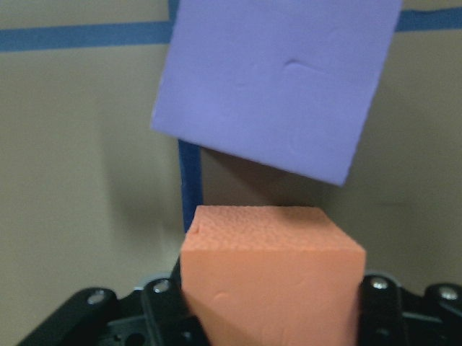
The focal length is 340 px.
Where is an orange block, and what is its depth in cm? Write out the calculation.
Position in the image: (271, 274)
Edge pixels: (182, 276), (362, 276)
Span in the image = 362 - 182 = 180 px
True span ~ 5.7 cm
Depth = focal length * true span / span in the image = 340 * 5.7 / 180 = 10.8 cm
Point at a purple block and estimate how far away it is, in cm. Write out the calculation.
Position in the image: (270, 81)
Edge pixels: (173, 37), (373, 93)
Span in the image = sqrt((373 - 173)**2 + (93 - 37)**2) = 208 px
True span ~ 5.9 cm
Depth = focal length * true span / span in the image = 340 * 5.9 / 208 = 9.6 cm
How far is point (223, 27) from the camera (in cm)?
9.4
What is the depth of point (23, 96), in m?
0.159
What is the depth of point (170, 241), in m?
0.168
